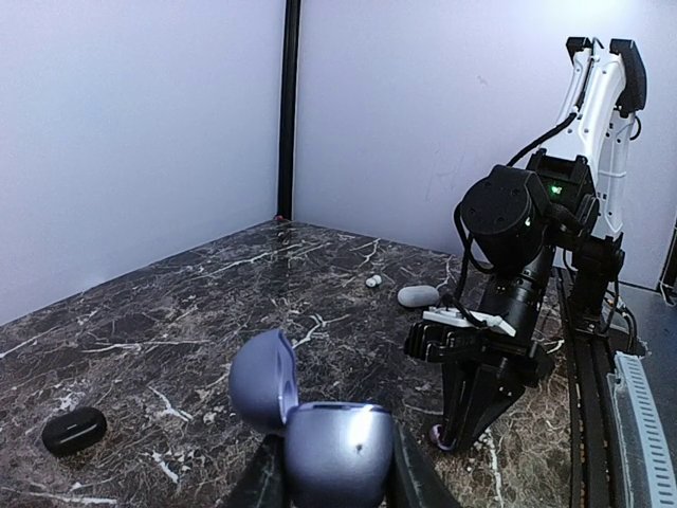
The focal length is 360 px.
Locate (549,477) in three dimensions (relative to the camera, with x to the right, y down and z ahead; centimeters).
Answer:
(19.3, 19.5, 23.7)

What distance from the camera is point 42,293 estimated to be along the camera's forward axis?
47.1 centimetres

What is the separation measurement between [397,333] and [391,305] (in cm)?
7.8

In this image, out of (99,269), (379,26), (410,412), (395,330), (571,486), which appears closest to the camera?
(571,486)

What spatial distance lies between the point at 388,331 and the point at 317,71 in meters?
0.729

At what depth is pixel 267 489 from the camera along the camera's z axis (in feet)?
0.211

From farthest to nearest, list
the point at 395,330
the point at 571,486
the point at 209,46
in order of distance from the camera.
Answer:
the point at 209,46 → the point at 395,330 → the point at 571,486

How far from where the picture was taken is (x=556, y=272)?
0.687m

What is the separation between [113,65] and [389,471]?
693mm

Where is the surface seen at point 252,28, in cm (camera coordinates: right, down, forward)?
(-19.1, -56.2, 76.0)

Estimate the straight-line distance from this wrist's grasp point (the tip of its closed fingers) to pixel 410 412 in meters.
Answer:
0.269

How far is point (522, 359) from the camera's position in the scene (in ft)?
0.824

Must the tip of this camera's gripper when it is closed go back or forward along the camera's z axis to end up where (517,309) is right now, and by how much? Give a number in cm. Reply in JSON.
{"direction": "forward", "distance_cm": 18.0}

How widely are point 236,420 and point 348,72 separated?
2.706ft

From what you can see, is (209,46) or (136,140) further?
(209,46)

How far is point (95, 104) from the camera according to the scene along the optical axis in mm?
492

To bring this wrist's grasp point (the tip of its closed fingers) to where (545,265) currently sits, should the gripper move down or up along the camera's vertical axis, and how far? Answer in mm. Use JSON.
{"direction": "up", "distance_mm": 46}

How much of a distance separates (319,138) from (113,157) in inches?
21.40

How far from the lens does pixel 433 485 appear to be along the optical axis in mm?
63

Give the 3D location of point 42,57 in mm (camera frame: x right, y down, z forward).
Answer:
(-446, -308, 380)

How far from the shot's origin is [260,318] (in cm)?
48.9

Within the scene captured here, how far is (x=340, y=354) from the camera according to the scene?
0.421 m

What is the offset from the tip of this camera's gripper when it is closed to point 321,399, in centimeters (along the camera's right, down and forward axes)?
(-1.1, 9.0, 25.3)

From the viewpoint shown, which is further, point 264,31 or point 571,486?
point 264,31

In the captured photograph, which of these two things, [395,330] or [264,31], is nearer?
[395,330]

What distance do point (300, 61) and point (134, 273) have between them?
697mm

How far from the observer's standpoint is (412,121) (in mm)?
798
